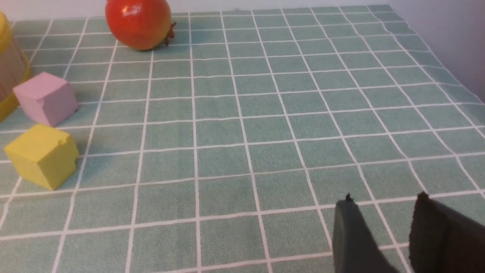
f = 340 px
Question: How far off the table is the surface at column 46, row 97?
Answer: Its height is 0.032 m.

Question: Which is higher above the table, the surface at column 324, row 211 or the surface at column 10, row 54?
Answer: It's the surface at column 10, row 54.

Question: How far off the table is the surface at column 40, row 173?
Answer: It's 0.021 m up.

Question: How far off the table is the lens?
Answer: The camera is at 0.229 m.

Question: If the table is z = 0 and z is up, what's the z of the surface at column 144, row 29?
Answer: Its height is 0.040 m.

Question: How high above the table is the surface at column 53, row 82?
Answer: Its height is 0.034 m.

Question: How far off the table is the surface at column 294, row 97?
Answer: It's 0.000 m up.

